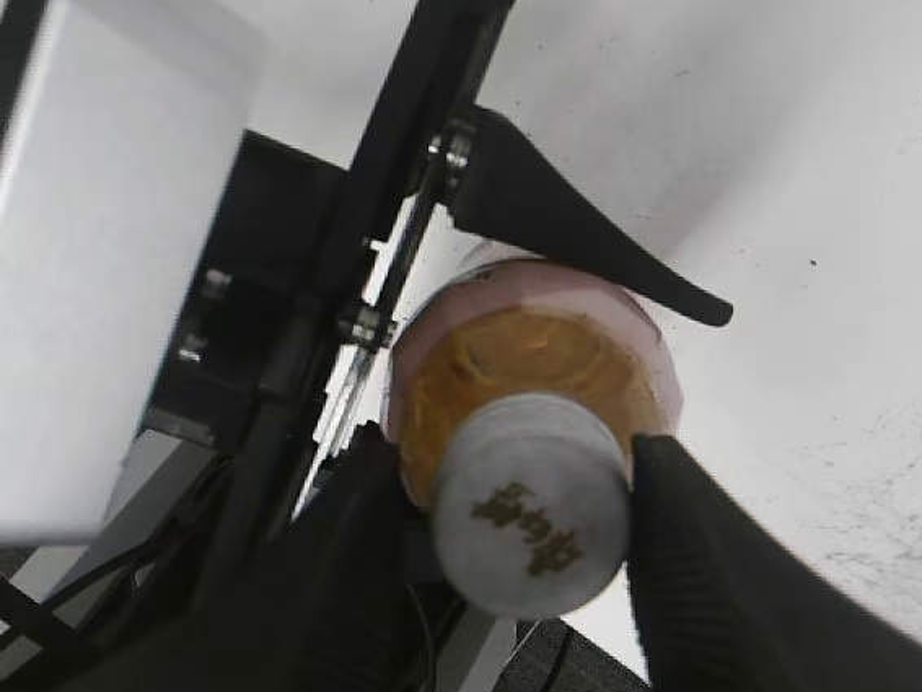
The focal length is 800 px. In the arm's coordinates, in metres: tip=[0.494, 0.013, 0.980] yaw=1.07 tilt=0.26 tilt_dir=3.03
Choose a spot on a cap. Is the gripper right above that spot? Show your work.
Cap: at (533, 503)
Spot straight below the gripper: (517, 500)
Gap right in the picture ≈ 0.003 m
Gap up in the picture ≈ 0.006 m
Picture right, in the arm's axes = (cos(yaw), sin(yaw)) = (cos(1.07), sin(1.07)) = (0.480, 0.877)
Picture up, in the arm's axes = (-sin(yaw), cos(yaw)) = (-0.877, 0.480)
Move = gap right · picture right + gap up · picture up = 0.003 · (0.480, 0.877) + 0.006 · (-0.877, 0.480) = (-0.004, 0.006) m
Target = tip + move = (0.494, 0.013) + (-0.004, 0.006) = (0.490, 0.019) m
Length of the move = √((-0.004)² + 0.006²) = 0.007 m
Lined up (within 0.02 m)? 0.007 < 0.02, so yes
